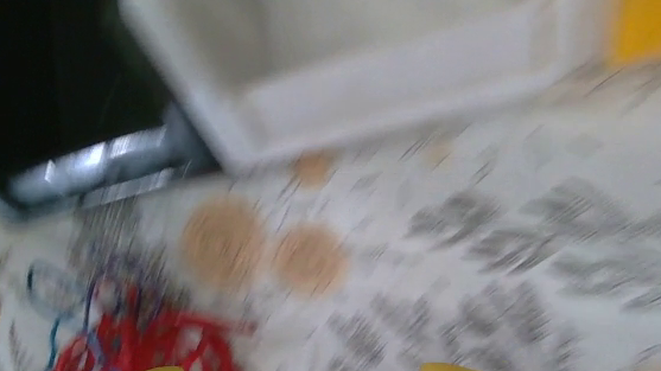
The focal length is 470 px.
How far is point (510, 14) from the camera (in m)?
0.122
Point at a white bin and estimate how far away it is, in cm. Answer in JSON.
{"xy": [299, 38], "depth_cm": 19.1}
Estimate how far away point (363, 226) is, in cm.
18.0
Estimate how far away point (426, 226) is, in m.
0.171
